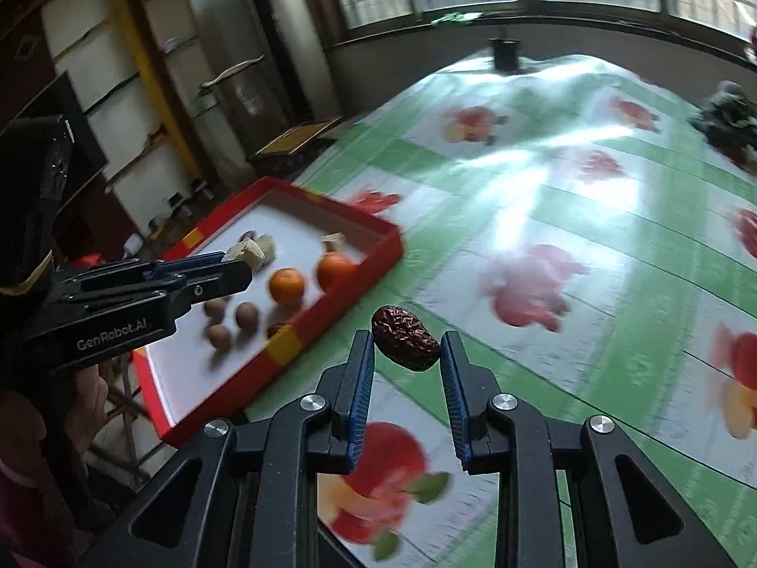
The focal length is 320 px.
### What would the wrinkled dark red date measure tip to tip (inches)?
1.2

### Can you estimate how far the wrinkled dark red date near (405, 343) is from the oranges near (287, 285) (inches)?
6.5

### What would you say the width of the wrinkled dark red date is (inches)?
0.7

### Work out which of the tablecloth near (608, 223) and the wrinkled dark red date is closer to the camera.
wrinkled dark red date

